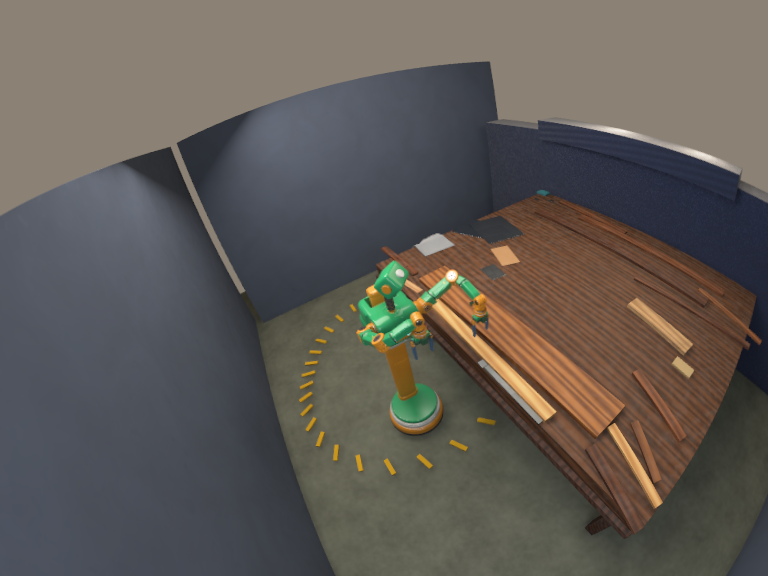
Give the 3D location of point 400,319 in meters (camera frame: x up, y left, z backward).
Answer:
(-0.163, -0.085, -1.632)

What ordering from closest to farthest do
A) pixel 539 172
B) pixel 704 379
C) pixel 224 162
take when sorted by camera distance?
pixel 704 379 → pixel 224 162 → pixel 539 172

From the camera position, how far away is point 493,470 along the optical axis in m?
1.862

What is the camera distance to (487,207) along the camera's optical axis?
14.989ft

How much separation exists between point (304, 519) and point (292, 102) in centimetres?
365.0

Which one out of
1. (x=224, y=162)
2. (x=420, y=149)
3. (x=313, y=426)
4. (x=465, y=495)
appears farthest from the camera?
(x=420, y=149)

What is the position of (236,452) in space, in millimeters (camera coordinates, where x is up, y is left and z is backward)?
(-871, 781, -1396)

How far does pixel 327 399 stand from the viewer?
2.697 metres

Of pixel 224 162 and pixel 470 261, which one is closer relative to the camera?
pixel 470 261

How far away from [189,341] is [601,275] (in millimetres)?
2832

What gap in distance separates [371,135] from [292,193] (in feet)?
3.641

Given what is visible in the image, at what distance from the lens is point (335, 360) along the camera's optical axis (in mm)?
3069

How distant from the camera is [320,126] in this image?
119.22 inches

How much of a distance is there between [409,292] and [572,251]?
4.746ft

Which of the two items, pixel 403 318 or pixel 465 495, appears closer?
pixel 403 318

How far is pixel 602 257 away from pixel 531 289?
31.58 inches

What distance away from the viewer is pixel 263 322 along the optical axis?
3.819 metres

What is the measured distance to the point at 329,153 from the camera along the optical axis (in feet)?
10.560

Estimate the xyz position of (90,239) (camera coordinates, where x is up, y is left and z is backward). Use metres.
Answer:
(0.187, 1.134, -0.840)

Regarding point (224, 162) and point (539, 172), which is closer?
point (224, 162)

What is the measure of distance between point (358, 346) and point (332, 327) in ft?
1.563

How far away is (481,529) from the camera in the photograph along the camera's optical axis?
1.545m

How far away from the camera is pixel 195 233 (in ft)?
8.444
